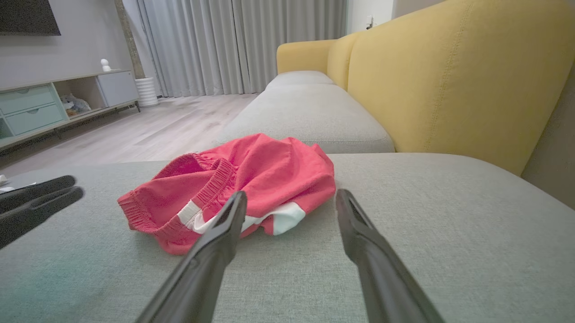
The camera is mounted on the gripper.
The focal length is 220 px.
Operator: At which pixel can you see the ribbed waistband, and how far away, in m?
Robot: column 215, row 179, 0.25 m
